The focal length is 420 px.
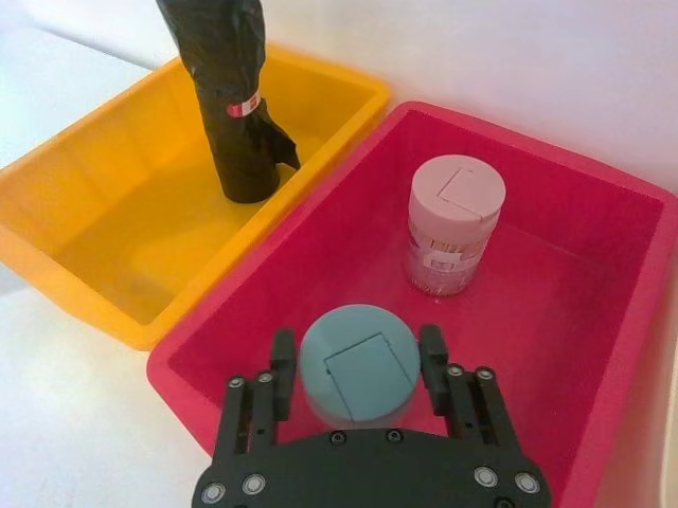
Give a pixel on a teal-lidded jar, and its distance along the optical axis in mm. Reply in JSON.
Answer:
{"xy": [355, 369], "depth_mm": 161}

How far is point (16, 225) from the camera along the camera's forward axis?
28.5cm

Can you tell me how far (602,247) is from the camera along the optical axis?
0.270 m

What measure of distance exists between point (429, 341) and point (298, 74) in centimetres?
25.9

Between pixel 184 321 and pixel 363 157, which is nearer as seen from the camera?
pixel 184 321

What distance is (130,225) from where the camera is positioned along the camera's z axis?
32.9 cm

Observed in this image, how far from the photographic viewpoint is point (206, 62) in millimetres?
232

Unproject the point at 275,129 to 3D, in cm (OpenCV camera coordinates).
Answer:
(-4.6, -8.9, 29.6)

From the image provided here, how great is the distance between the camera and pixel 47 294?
21.4cm

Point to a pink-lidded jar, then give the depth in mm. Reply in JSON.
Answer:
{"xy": [452, 222], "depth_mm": 214}

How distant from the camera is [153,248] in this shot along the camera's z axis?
12.41 inches

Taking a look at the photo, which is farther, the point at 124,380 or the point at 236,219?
the point at 236,219

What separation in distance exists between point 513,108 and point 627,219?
10.4 cm

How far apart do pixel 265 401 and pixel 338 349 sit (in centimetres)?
3.7

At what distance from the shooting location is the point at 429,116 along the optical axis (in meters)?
0.285

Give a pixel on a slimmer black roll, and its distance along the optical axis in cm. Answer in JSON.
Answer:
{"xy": [233, 95], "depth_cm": 25.3}

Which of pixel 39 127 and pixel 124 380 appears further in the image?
pixel 39 127

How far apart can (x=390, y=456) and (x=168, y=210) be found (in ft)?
0.952

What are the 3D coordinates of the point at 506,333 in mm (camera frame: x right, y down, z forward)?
(104, 50, 260)

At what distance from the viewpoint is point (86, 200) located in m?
0.320
